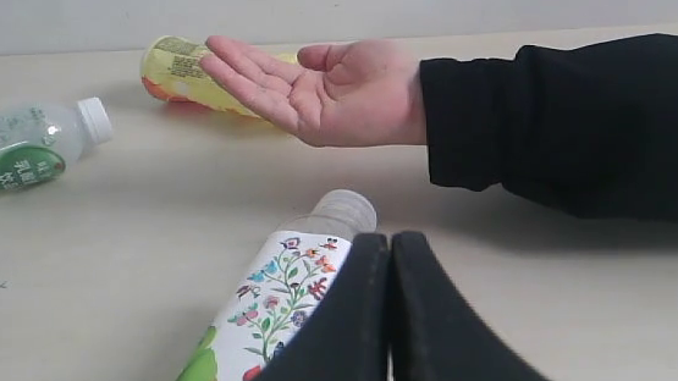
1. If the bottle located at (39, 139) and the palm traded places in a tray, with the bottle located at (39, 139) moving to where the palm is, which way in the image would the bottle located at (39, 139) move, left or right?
right
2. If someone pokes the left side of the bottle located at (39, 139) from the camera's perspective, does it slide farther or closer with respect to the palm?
closer
